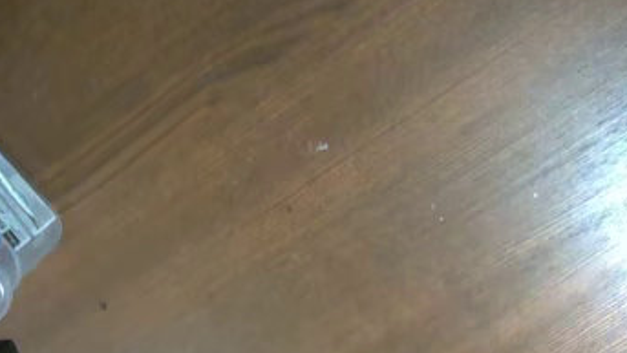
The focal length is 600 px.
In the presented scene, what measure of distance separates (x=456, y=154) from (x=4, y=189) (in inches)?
10.38

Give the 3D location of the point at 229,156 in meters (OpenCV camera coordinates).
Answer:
(-0.051, -0.012, 0.362)

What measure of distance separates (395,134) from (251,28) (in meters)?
0.106

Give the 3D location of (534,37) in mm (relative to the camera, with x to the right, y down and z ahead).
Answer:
(128, -81, 341)

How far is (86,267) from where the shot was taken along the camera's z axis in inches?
15.08

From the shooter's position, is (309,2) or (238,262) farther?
(238,262)

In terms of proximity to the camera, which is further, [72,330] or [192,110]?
[72,330]

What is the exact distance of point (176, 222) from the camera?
1.226ft

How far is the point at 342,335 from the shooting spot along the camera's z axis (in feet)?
1.294

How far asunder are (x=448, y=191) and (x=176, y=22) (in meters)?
0.192

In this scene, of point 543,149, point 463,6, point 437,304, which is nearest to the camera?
point 463,6

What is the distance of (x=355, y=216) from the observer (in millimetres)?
372

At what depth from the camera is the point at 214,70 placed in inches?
13.70

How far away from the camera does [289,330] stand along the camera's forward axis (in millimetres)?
394

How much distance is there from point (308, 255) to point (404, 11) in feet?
0.525

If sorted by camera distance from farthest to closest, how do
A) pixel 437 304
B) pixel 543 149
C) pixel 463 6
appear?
1. pixel 437 304
2. pixel 543 149
3. pixel 463 6

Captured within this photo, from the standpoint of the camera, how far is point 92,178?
1.203 ft

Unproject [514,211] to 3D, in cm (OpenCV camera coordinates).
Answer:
(12.5, 2.1, 37.0)

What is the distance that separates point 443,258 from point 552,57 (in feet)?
0.455

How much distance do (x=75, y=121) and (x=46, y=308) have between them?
12.9 centimetres

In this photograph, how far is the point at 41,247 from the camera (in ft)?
1.169

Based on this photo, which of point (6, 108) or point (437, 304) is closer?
point (6, 108)

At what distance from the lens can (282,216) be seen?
372 millimetres
